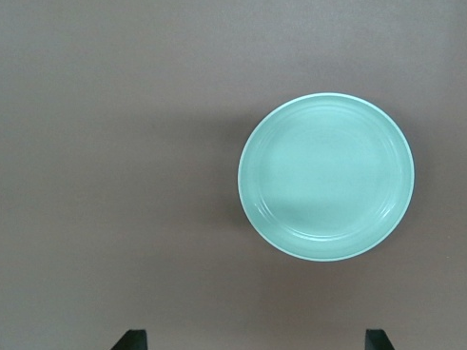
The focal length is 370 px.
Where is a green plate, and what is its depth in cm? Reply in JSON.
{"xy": [325, 175], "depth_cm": 43.4}
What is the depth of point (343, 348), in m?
0.519
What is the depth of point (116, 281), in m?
0.499
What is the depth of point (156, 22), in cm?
39.1
